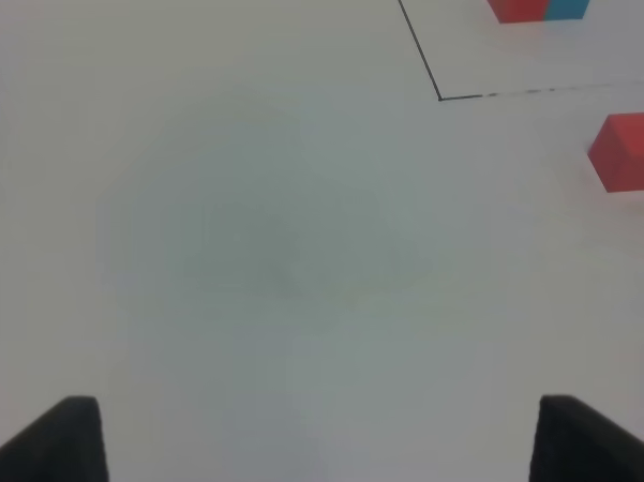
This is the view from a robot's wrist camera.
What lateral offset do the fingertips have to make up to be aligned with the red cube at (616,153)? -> right 21.5 cm
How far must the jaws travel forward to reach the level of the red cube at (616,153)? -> 34.8 cm
